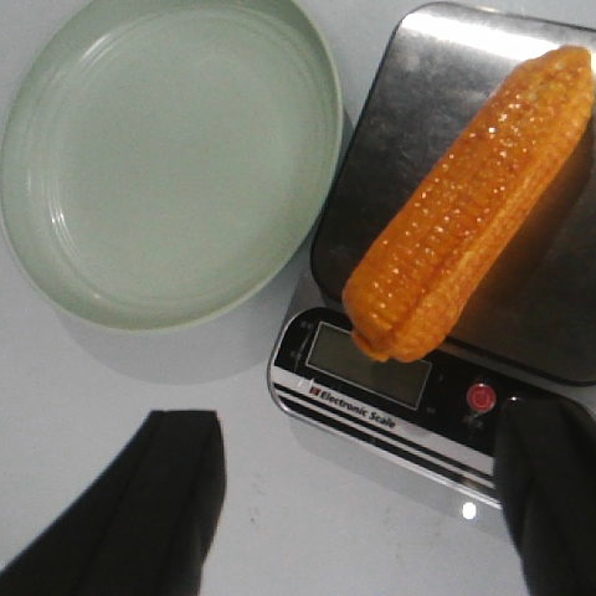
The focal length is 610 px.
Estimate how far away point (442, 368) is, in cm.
26.0
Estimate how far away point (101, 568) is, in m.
0.074
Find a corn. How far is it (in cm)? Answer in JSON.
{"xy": [411, 286], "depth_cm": 21.5}
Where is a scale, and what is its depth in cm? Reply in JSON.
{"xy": [556, 316], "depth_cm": 23.8}
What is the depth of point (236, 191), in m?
0.319
